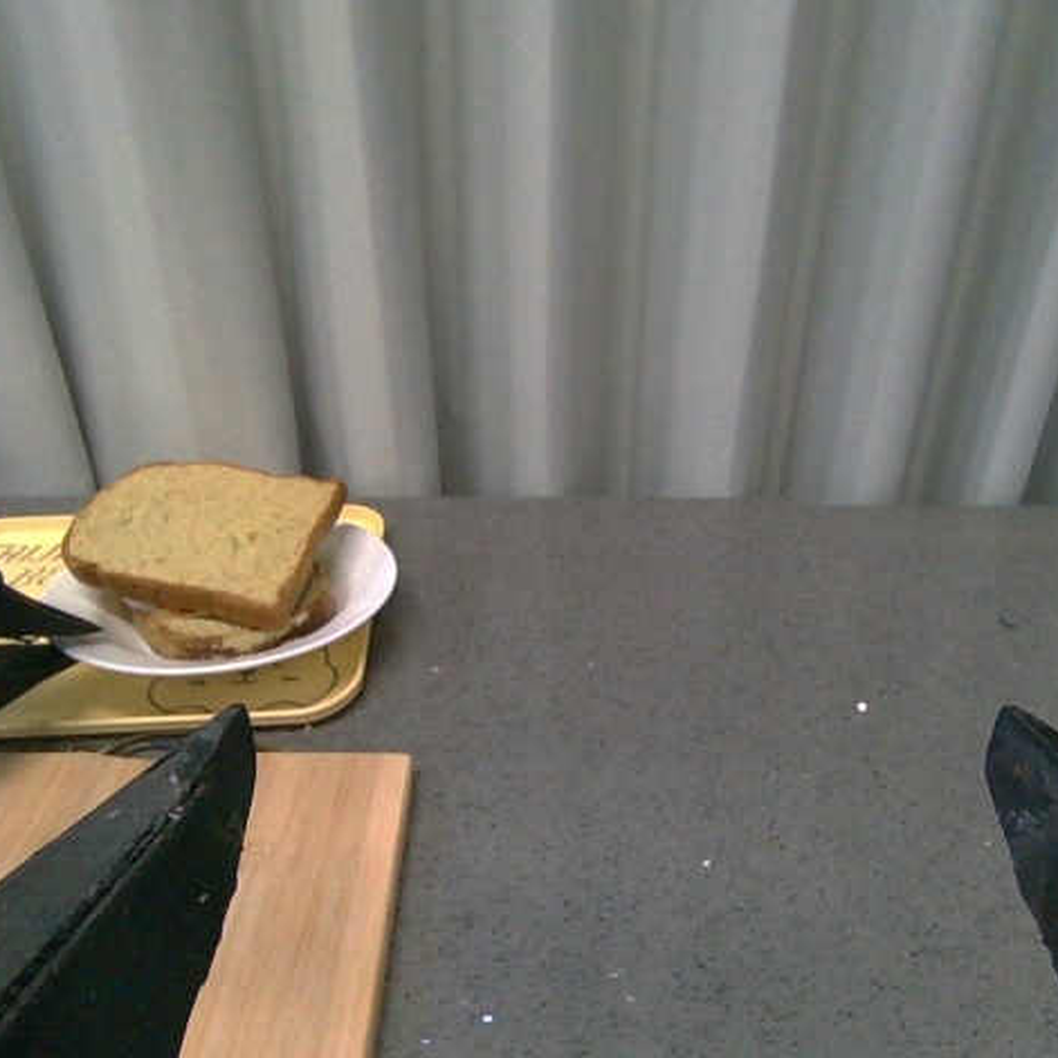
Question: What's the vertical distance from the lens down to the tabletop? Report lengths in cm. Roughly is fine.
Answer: about 33 cm

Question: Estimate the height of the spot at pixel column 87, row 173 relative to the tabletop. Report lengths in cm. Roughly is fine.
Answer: about 24 cm

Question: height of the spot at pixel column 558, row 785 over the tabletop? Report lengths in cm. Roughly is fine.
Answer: about 0 cm

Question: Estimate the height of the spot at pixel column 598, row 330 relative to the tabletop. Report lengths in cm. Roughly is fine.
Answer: about 12 cm

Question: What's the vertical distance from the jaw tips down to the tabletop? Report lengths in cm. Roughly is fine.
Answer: about 26 cm

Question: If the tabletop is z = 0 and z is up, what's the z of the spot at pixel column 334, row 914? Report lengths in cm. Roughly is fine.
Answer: about 2 cm

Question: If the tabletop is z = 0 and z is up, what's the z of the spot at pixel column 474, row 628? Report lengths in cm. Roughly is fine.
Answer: about 0 cm

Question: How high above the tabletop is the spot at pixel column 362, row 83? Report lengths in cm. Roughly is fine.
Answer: about 29 cm

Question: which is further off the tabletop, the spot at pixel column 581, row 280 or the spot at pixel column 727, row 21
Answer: the spot at pixel column 727, row 21

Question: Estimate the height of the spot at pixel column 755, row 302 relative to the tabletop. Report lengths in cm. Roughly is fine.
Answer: about 15 cm

